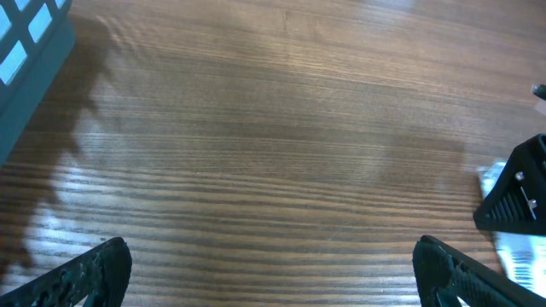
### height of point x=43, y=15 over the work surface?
4.9 centimetres

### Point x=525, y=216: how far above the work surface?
4.2 centimetres

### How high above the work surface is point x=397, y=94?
0.0 centimetres

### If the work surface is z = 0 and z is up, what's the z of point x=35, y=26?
5.0 centimetres

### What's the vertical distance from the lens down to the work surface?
19.4 centimetres

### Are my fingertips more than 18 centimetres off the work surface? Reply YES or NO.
NO

